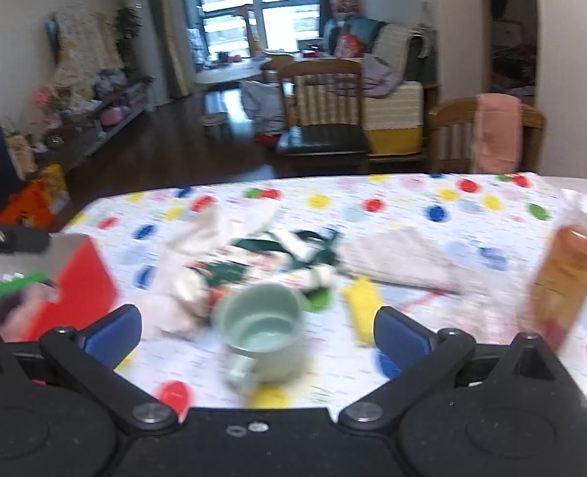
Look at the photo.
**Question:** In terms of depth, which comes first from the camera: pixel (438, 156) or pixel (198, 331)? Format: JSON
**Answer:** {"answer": "pixel (198, 331)"}

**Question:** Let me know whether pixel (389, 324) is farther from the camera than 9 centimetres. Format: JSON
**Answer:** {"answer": true}

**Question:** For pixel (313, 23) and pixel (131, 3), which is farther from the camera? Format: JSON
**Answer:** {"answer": "pixel (313, 23)"}

